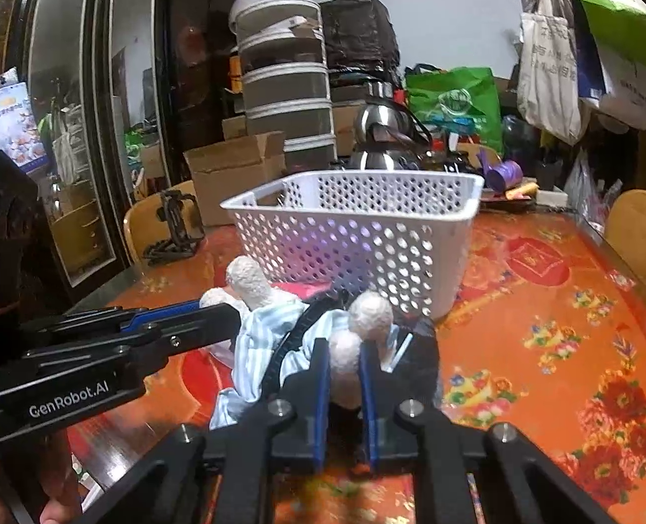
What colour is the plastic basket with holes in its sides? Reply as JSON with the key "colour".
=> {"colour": "white"}
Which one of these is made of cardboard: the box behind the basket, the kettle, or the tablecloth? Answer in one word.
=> Box
quick q: the point at [490, 274] farther from cam than the point at [519, 198]? True or false?
=> False
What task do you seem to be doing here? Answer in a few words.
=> Handling soft toys near a basket
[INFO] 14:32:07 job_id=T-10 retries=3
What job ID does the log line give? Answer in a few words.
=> The job ID is T-10
Has the table seen at [570, 324] got more than 400 millimetres of space between it and the camera? True or false?
=> False
